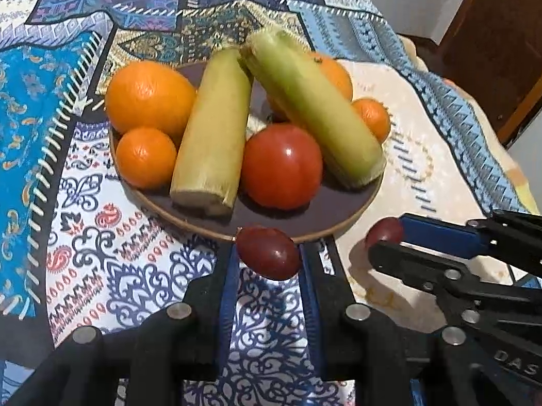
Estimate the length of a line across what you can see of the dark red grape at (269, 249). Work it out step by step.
Actual size ≈ 1.8 cm
Opposite edges: (253, 271), (282, 232)
Size in pixels = √((282 - 253)² + (271 - 232)²) = 49 px
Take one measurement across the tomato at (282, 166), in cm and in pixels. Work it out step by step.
Actual size ≈ 4.8 cm
Opposite edges: (277, 210), (288, 123)
Size in pixels = √((288 - 277)² + (210 - 123)²) = 88 px
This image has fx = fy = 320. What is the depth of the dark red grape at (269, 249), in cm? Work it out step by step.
Distance from the camera = focal length · actual size / size in pixels = 320 · 1.8 / 49 = 11.8 cm
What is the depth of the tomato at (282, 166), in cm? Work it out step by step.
Distance from the camera = focal length · actual size / size in pixels = 320 · 4.8 / 88 = 17.5 cm
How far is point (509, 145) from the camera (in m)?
1.081
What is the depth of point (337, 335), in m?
0.072
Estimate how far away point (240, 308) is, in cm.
15.8
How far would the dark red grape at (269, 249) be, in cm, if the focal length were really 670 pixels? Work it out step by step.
Distance from the camera = focal length · actual size / size in pixels = 670 · 1.8 / 49 = 24.6 cm
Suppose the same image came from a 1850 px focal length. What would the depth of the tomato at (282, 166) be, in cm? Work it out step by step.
Distance from the camera = focal length · actual size / size in pixels = 1850 · 4.8 / 88 = 100.9 cm
